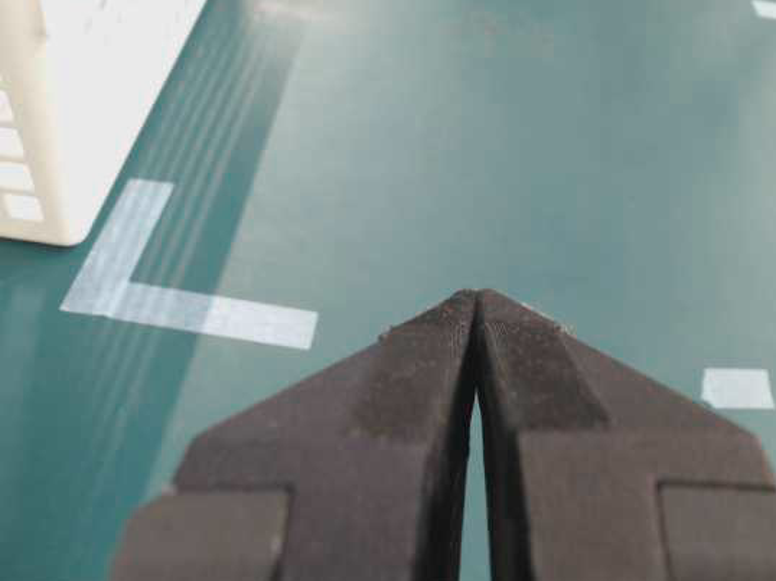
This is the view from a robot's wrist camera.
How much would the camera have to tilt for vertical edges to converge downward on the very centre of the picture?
around 43 degrees
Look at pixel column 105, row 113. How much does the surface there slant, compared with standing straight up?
around 1 degree
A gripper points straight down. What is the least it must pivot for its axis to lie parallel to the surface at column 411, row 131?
around 90 degrees
